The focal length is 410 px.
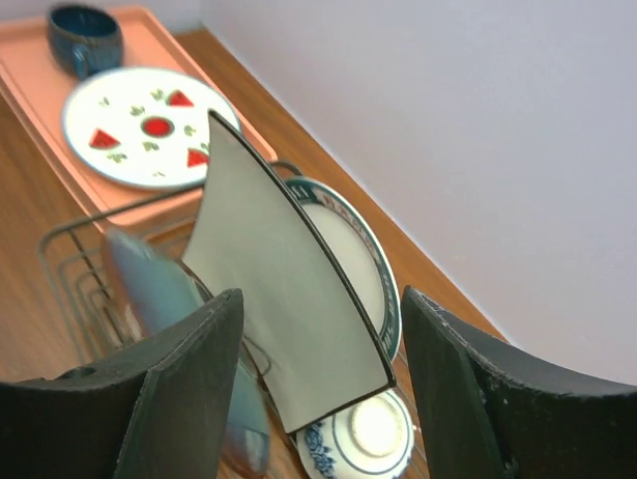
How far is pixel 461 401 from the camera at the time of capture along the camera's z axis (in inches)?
3.32

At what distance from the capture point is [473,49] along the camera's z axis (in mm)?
418

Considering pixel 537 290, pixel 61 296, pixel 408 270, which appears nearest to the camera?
pixel 61 296

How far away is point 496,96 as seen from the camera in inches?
16.69

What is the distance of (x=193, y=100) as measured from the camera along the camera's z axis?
1.833 feet

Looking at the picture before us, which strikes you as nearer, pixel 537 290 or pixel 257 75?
pixel 537 290

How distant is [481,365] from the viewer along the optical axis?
0.08 meters

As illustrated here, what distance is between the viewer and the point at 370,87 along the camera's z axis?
53.1 centimetres

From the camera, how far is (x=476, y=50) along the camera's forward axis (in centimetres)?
41.6

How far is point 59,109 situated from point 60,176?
0.09 metres

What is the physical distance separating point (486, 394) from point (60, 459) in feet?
0.22

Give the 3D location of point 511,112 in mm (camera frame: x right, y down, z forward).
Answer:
(200, -132, 420)

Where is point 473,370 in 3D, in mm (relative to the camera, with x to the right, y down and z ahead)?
(30, 26, 78)

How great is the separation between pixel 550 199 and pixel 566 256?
0.07 meters

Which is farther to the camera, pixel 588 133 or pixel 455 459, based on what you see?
pixel 588 133

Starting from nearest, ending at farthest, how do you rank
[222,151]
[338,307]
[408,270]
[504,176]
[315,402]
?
[338,307], [222,151], [315,402], [504,176], [408,270]

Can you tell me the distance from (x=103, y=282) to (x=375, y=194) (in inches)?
14.90

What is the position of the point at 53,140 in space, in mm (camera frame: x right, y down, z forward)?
(-293, -109, 452)

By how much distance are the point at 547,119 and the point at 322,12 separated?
12.26 inches

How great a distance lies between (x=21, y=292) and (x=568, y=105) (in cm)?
55.5

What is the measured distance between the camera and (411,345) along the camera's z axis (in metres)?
0.13

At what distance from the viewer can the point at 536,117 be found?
0.41 m

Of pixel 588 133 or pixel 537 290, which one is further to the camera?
pixel 537 290
